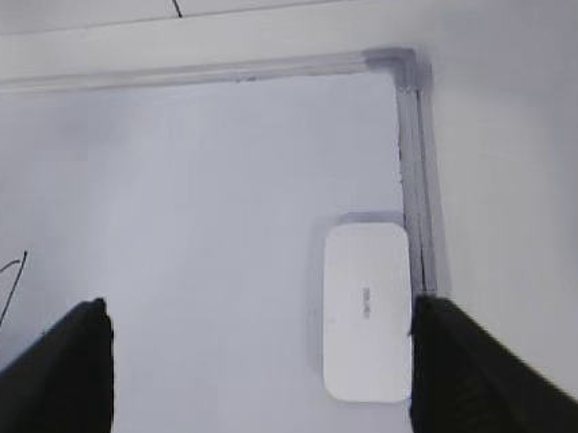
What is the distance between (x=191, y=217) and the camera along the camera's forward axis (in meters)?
0.566

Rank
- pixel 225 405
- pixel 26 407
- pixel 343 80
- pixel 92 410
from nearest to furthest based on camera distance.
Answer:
pixel 26 407, pixel 92 410, pixel 225 405, pixel 343 80

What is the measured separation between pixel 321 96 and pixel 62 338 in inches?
20.42

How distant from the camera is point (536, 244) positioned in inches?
20.26

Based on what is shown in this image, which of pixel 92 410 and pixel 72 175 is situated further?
pixel 72 175

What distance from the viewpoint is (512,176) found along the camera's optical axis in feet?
1.775

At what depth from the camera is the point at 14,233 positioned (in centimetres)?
58.7

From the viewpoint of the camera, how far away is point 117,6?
0.671 m

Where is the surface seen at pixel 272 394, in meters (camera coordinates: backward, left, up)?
(-0.492, 0.012, -0.131)

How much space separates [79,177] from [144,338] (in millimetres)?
171

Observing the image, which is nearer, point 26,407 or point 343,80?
point 26,407

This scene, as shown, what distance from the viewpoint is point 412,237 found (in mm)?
527

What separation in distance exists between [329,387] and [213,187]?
8.02 inches

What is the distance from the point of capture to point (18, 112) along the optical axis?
2.122 ft

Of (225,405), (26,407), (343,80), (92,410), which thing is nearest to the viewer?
(26,407)

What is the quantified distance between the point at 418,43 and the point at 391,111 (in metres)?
0.078

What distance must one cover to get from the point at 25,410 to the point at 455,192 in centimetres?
49.1

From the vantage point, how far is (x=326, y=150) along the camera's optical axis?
1.883 feet

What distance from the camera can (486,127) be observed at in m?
0.563

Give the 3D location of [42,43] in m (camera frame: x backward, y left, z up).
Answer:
(-0.686, 0.258, 0.181)

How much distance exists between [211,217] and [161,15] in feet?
0.817

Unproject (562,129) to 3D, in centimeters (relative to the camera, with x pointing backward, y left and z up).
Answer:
(-55.2, -22.2, 7.1)

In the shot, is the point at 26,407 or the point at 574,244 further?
the point at 574,244
